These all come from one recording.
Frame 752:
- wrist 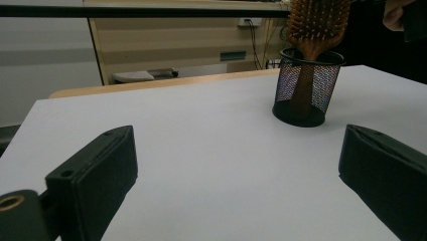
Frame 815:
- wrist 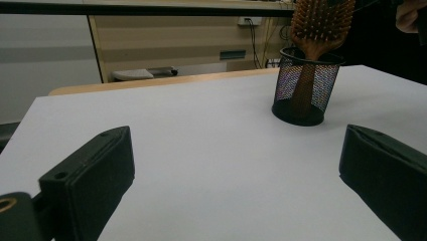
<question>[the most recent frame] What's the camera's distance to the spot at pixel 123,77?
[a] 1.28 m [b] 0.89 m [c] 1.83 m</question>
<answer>[c] 1.83 m</answer>
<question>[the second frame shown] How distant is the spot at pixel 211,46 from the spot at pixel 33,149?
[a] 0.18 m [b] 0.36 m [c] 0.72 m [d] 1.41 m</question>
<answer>[d] 1.41 m</answer>
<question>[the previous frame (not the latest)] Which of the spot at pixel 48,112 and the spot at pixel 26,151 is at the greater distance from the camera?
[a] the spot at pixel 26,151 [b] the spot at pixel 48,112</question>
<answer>[b] the spot at pixel 48,112</answer>
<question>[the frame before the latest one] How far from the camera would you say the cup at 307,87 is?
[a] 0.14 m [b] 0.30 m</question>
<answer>[b] 0.30 m</answer>
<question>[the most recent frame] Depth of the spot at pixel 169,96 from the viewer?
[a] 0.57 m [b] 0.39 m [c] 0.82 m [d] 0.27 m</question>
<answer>[b] 0.39 m</answer>
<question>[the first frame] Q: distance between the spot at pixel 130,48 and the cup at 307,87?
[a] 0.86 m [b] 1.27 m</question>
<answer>[b] 1.27 m</answer>
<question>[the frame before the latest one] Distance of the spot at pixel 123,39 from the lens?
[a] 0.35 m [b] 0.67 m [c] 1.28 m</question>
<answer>[c] 1.28 m</answer>
